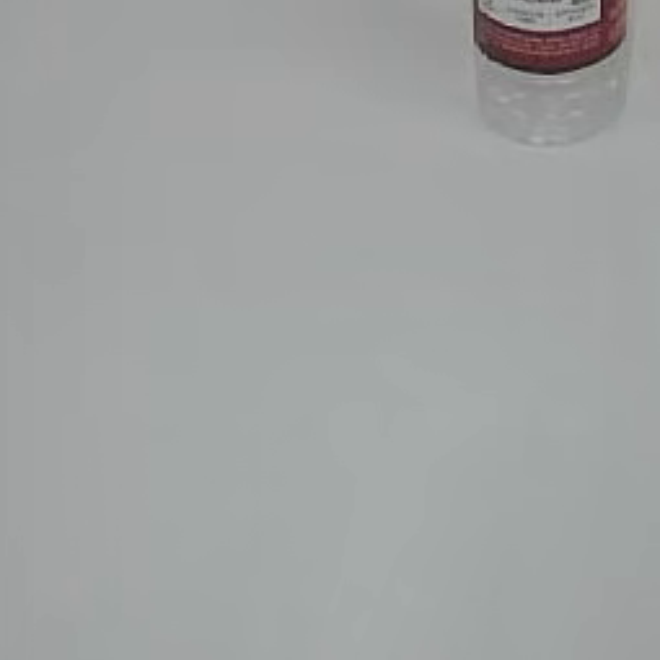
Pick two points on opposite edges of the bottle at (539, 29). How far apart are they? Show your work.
True size ≈ 5.9 cm
Opposite edges: (474, 29), (625, 29)
Apparent size = 625 − 474 = 151 px
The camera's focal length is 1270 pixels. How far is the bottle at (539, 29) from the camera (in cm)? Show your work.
Distance = focal length × true size / apparent size = 1270 × 5.9 / 151 = 49.6 cm
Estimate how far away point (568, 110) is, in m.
0.519
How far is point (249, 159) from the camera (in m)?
0.533
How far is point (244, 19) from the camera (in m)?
0.598
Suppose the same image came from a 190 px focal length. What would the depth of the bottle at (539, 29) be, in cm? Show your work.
Distance = focal length × true size / apparent size = 190 × 5.9 / 151 = 7.4 cm
